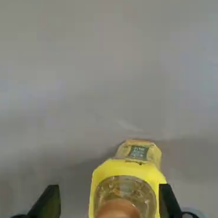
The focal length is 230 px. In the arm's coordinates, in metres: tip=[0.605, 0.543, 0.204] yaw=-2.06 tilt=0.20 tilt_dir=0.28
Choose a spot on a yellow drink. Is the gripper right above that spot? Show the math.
Yellow drink: at (126, 194)
Where the gripper would land: (112, 188)
Offset right in the image ≈ 0.011 m
Offset up in the image ≈ -0.003 m
Image right, in the arm's axes = (cos(yaw), sin(yaw)) = (cos(-2.06), sin(-2.06)) = (-0.470, -0.883)
Image up, in the arm's axes = (-sin(yaw), cos(yaw)) = (0.883, -0.470)
Move = offset right × image right + offset up × image up = 0.011 × (-0.470, -0.883) + (-0.003) × (0.883, -0.470) = (-0.008, -0.008) m
Target = tip + move = (0.605, 0.543) + (-0.008, -0.008) = (0.597, 0.535) m
Length of the move = √((-0.008)² + (-0.008)²) = 0.011 m
Lined up (within 0.02 m)? 0.011 < 0.02, so yes
